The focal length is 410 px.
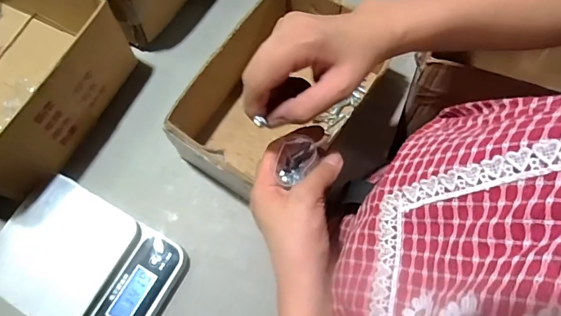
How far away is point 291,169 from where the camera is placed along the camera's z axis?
39.1 cm

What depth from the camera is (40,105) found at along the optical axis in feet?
1.400

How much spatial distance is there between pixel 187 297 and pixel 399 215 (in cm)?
28.5

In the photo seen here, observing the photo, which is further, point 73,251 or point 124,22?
point 124,22

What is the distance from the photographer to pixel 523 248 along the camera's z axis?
0.203m

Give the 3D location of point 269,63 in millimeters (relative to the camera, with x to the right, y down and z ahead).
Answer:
(-9, -71, 305)

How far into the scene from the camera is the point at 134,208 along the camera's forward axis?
48.3cm

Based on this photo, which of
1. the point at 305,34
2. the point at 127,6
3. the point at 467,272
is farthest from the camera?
the point at 127,6

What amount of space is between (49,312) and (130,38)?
364mm

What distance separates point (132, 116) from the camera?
53.7 cm

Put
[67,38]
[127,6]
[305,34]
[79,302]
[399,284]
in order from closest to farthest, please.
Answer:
[399,284] < [305,34] < [79,302] < [127,6] < [67,38]

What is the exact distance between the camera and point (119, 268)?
44.6 cm

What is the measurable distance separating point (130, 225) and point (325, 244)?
25.0cm

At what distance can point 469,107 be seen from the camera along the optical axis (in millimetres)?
291

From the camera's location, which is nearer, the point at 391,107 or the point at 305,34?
the point at 305,34

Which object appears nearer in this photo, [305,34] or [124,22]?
[305,34]

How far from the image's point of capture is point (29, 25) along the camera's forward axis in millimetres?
579

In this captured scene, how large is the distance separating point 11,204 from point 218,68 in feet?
1.008

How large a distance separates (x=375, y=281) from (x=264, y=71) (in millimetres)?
167

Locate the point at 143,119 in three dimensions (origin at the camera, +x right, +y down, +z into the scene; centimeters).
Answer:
(-18.6, -5.1, 53.8)

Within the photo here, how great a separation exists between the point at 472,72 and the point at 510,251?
1.094 feet

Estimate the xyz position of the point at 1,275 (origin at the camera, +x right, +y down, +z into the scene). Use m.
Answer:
(-0.300, 0.127, 0.418)

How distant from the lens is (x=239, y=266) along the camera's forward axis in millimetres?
471
